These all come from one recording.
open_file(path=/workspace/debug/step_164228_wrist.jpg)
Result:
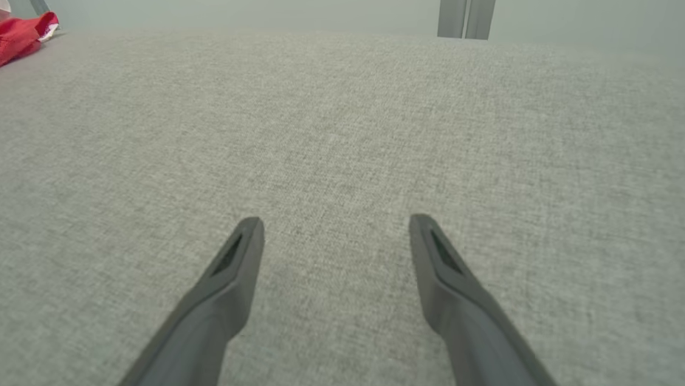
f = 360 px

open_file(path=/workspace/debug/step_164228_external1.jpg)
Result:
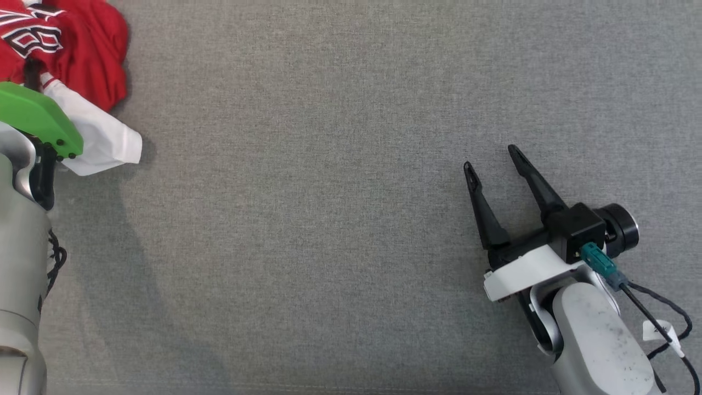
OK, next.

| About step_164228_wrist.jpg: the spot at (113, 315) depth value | 10.7 cm |
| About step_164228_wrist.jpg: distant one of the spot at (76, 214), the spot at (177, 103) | The spot at (177, 103) |
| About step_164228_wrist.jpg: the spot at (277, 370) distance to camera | 9.2 cm |
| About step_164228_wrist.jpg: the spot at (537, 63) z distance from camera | 21.4 cm |
